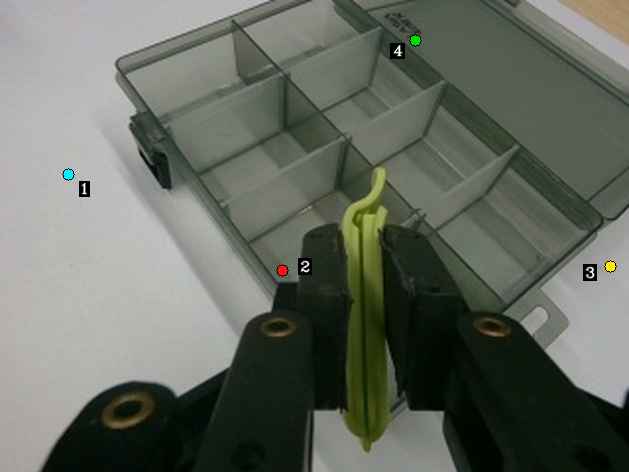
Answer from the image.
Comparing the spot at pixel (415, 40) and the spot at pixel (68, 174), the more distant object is the spot at pixel (415, 40).
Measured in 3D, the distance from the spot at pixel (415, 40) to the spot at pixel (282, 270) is 18.3 cm.
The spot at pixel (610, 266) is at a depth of 21.0 cm.
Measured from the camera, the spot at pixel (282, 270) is 19.9 cm away.
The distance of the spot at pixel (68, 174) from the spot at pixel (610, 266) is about 27.9 cm.
